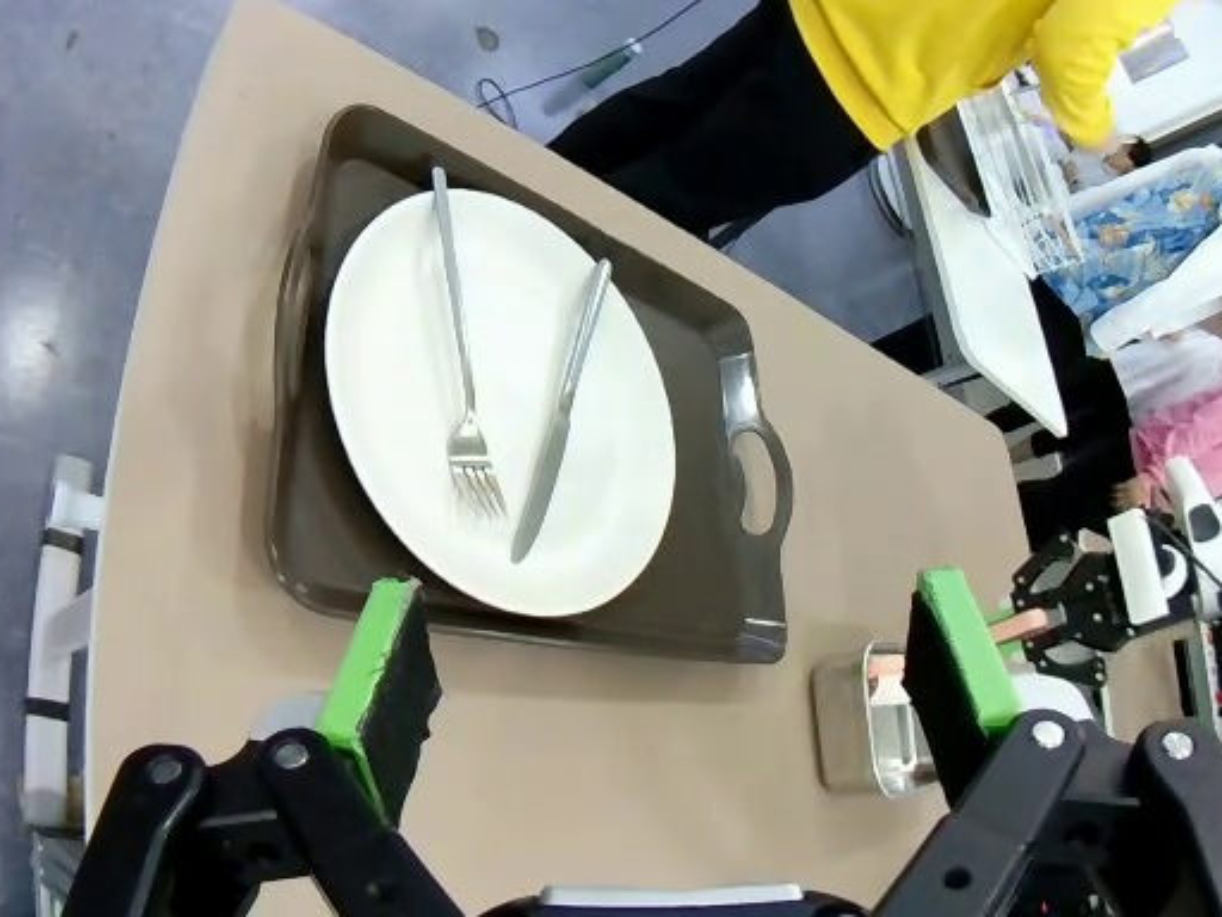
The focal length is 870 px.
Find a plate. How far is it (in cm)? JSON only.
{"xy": [385, 347], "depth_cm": 43.4}
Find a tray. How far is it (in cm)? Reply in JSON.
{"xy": [375, 156], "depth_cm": 48.3}
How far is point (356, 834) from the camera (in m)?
0.082
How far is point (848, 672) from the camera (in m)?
0.619
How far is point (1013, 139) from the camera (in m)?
1.921
